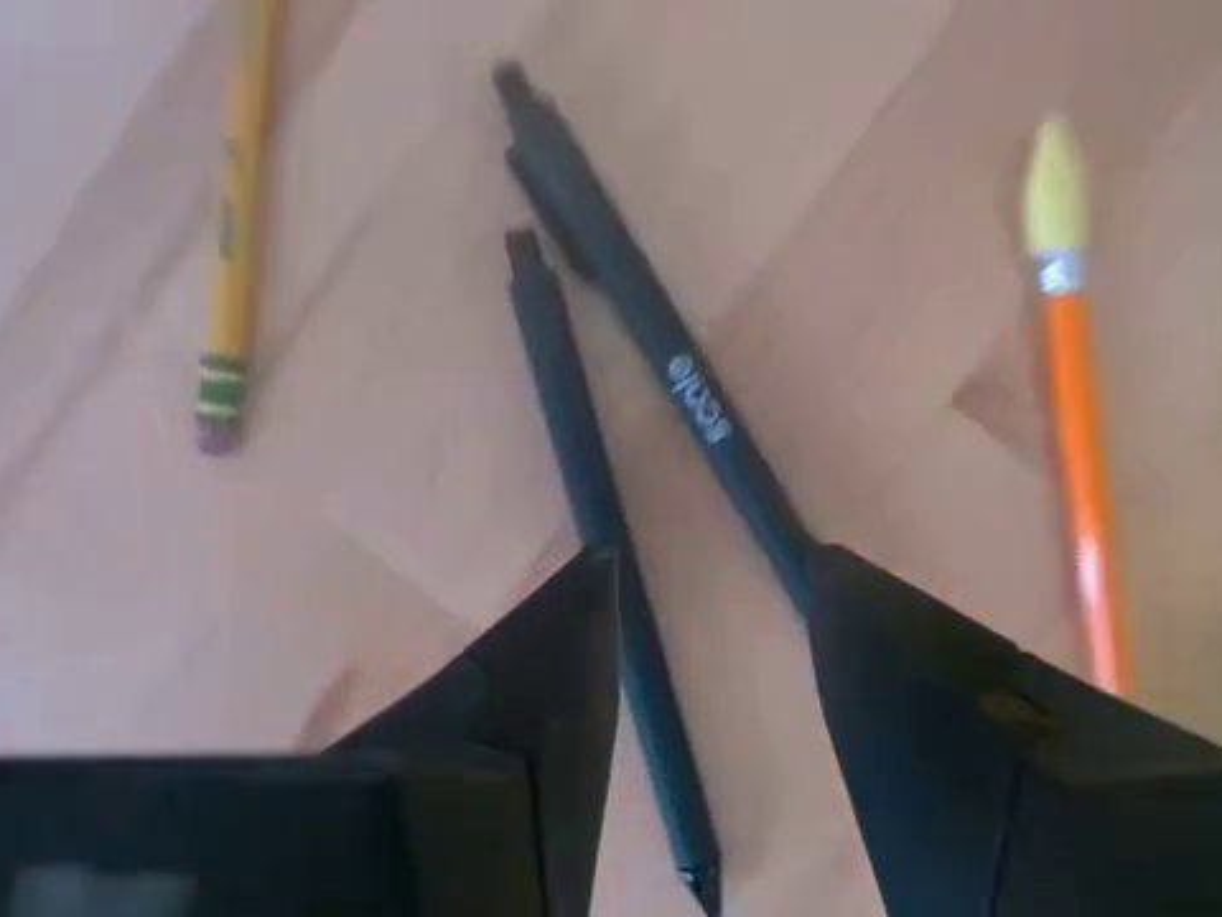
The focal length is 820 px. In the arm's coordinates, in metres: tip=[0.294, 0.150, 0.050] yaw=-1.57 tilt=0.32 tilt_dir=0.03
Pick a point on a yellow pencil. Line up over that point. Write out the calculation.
Yellow pencil: at (222, 390)
Spot straight below the gripper: (682, 541)
Offset right in the picture ~ -0.090 m
Offset up in the picture ~ 0.029 m
Picture right, in the arm's axes = (cos(yaw), sin(yaw)) = (cos(-1.57), sin(-1.57)) = (0.001, -1.000)
Picture up, in the arm's axes = (-sin(yaw), cos(yaw)) = (1.000, 0.001)
Move = offset right * picture right + offset up * picture up = -0.090 * (0.001, -1.000) + 0.029 * (1.000, 0.001) = (0.029, 0.090) m
Target = tip + move = (0.294, 0.150) + (0.029, 0.090) = (0.323, 0.240) m
Distance to move = sqrt(0.029**2 + 0.090**2) = 0.095 m
Already lined up (within 0.02 m)? 0.095 >= 0.02, so no
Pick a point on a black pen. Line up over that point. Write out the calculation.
Black pen: at (551, 166)
Spot straight below the gripper: (682, 541)
Offset right in the picture ~ -0.025 m
Offset up in the picture ~ 0.070 m
Picture right, in the arm's axes = (cos(yaw), sin(yaw)) = (cos(-1.57), sin(-1.57)) = (0.001, -1.000)
Picture up, in the arm's axes = (-sin(yaw), cos(yaw)) = (1.000, 0.001)
Move = offset right * picture right + offset up * picture up = -0.025 * (0.001, -1.000) + 0.070 * (1.000, 0.001) = (0.070, 0.025) m
Target = tip + move = (0.294, 0.150) + (0.070, 0.025) = (0.364, 0.175) m
Distance to move = sqrt(0.070**2 + 0.025**2) = 0.074 m
Already lined up (within 0.02 m)? 0.074 >= 0.02, so no
